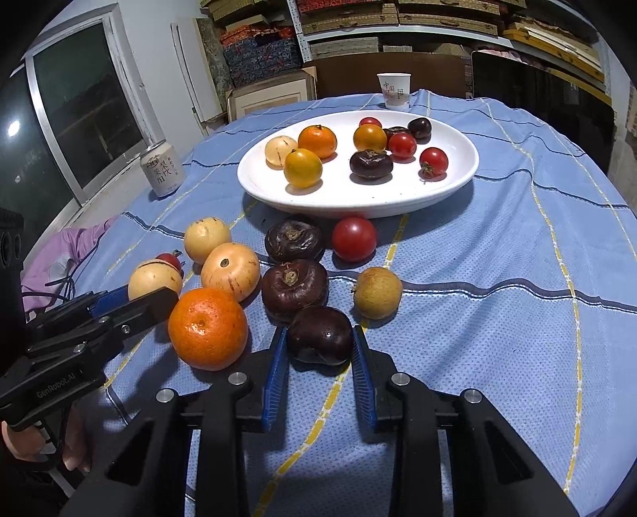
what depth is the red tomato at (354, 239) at I'd say 157 millimeters.
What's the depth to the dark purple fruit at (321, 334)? Approximately 108 millimeters.
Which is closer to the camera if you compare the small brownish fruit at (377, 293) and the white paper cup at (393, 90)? The small brownish fruit, it seems.
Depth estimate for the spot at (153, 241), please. It's roughly 255 millimeters from the lens.
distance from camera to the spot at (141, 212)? Roughly 329 millimeters from the viewpoint.
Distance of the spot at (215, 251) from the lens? The spot at (215, 251) sits about 161 millimeters away.
